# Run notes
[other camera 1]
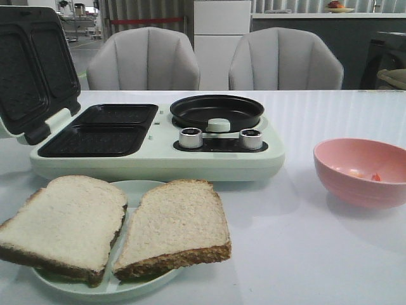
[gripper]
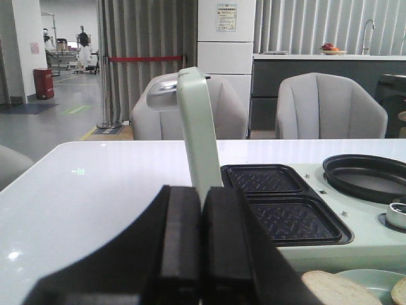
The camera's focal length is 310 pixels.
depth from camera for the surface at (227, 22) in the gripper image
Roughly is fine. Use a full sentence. The surface at (227, 22) in the gripper image sits 320 centimetres from the camera.
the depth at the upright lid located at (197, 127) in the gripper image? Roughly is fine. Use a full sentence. Relative to the camera, the upright lid located at (197, 127) in the gripper image sits at a depth of 30 centimetres.
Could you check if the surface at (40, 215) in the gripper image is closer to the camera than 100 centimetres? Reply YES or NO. YES
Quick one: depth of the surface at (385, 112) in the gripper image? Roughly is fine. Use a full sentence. The range from the camera to the surface at (385, 112) in the gripper image is 132 centimetres.
